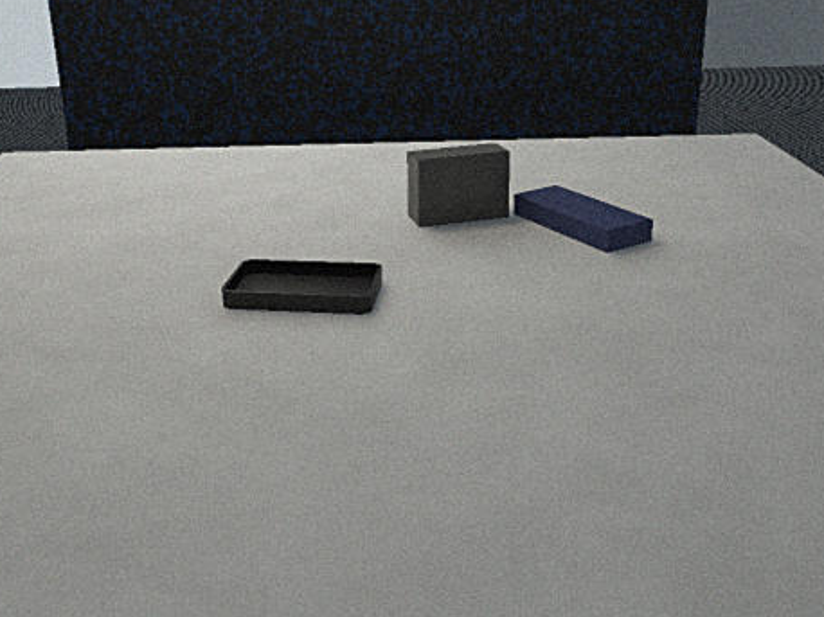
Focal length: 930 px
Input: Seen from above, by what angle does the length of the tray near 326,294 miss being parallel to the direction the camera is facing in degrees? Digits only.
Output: 83
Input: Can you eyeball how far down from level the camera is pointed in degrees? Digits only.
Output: 25
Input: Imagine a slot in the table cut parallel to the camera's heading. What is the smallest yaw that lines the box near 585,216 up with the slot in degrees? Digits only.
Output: 32
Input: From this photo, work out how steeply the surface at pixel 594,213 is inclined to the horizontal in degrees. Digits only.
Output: 1
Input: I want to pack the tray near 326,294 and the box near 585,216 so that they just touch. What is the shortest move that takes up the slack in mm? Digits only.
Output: 172
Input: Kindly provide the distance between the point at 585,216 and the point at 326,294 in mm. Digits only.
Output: 238
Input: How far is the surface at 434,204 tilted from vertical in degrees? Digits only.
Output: 0
